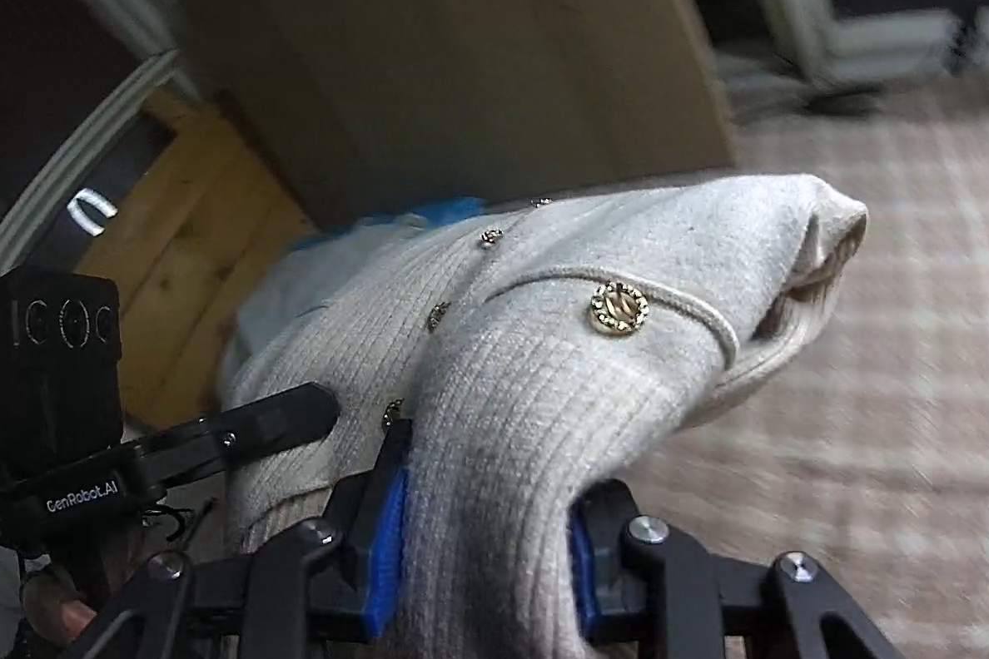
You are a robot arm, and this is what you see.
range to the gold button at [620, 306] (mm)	111
